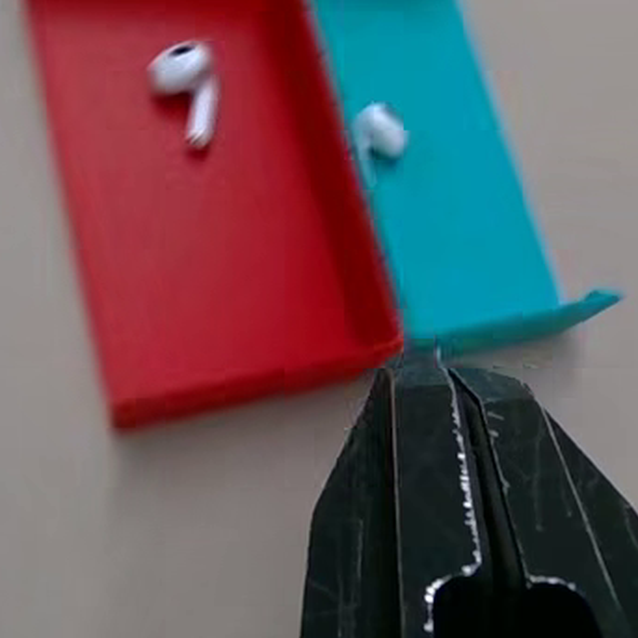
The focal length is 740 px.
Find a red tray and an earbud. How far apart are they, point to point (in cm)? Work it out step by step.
Red tray: pixel (237, 281), depth ≈ 21.4 cm
Earbud: pixel (183, 69), depth ≈ 21.6 cm
Offset across the image ≈ 6.5 cm
Depth offset = 21.6 - 21.4 = 0.2 cm
Total distance = √(offset across the image² + depth offset²) = √(6.5² + 0.2²) = 6.5 cm
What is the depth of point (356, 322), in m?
0.216
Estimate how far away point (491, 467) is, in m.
0.068
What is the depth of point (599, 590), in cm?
5.8
